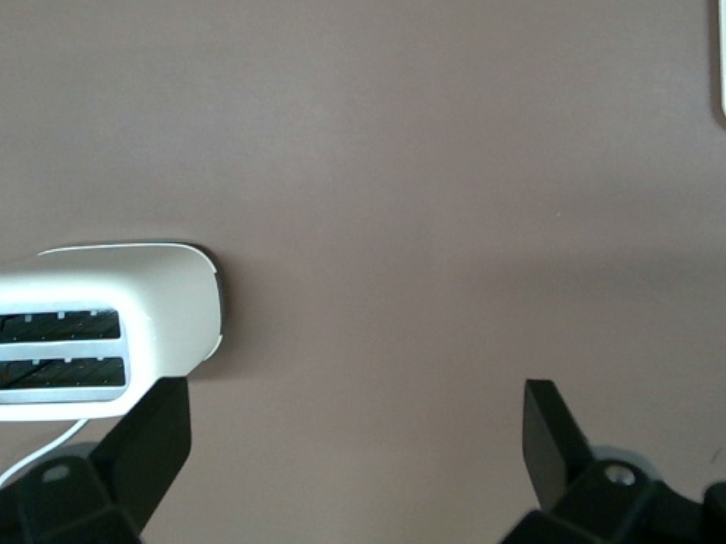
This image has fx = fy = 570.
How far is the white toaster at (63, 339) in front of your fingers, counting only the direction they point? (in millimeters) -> ~321 millimeters
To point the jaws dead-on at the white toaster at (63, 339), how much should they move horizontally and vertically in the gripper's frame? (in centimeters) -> 27.7 centimeters to the left, then 9.0 centimeters down
